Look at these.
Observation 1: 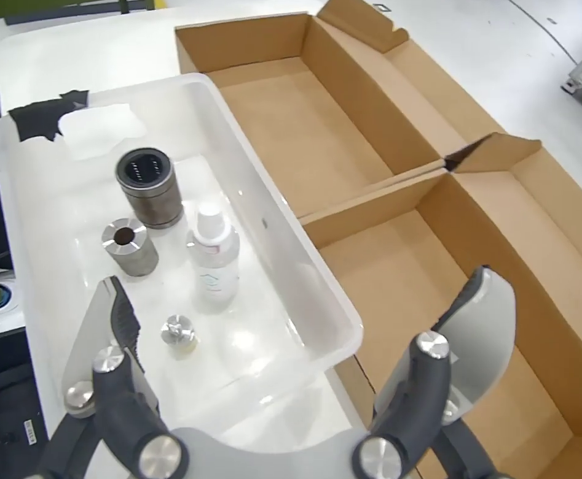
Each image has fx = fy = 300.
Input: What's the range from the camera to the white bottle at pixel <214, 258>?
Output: about 206 millimeters
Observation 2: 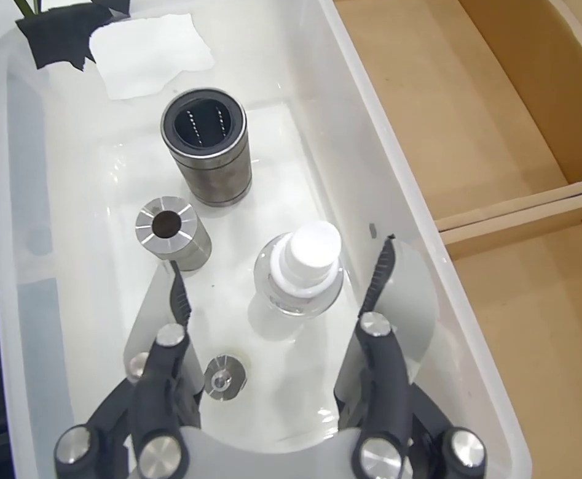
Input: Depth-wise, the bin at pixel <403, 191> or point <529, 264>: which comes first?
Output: the bin at pixel <403, 191>
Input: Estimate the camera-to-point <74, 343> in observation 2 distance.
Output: about 192 millimeters
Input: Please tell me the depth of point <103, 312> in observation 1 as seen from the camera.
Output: about 96 millimeters
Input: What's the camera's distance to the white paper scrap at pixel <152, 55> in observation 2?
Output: about 195 millimeters
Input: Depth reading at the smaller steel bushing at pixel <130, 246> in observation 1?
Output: about 251 millimeters
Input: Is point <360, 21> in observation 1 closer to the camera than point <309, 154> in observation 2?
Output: no
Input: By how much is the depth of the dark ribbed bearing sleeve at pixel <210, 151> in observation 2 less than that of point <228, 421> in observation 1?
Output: 68 millimeters
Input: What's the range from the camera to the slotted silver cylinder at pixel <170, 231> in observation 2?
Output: about 182 millimeters
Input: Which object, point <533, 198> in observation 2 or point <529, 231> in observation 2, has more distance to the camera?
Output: point <529, 231> in observation 2
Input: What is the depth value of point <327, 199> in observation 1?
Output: about 368 millimeters
